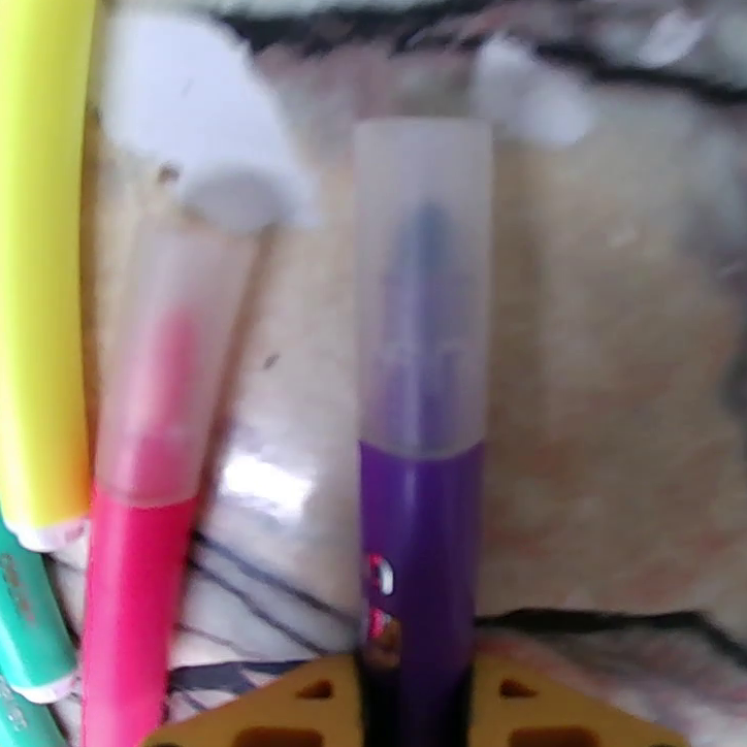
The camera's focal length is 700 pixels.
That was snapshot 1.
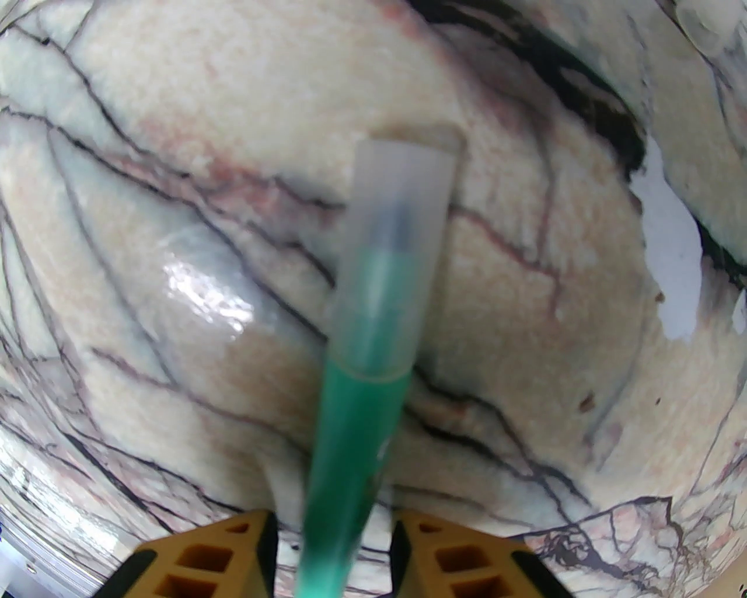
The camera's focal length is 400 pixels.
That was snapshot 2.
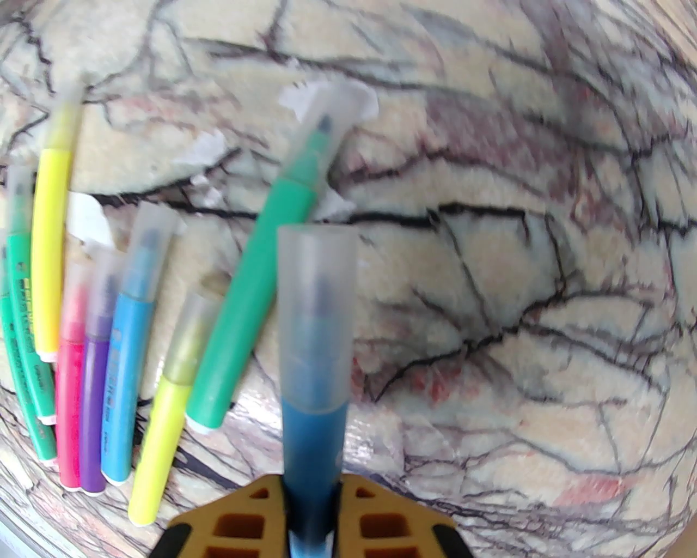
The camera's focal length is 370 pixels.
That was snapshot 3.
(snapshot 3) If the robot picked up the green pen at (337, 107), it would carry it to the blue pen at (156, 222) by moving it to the left in the frame.
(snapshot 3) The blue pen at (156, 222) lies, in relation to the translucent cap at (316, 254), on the left side of it in the image.
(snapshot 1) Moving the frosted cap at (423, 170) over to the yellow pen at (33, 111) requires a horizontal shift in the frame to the left.
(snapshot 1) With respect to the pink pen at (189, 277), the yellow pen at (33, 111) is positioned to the left in the frame.
